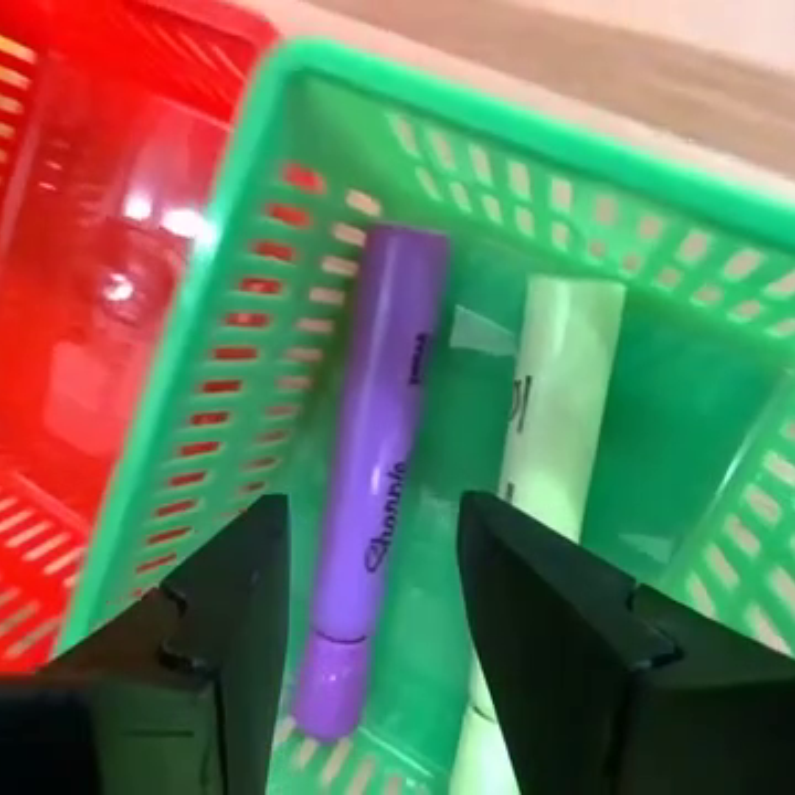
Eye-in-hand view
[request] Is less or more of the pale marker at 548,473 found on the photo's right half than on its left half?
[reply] More.
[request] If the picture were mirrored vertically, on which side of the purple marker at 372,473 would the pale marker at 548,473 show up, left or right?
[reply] Right.
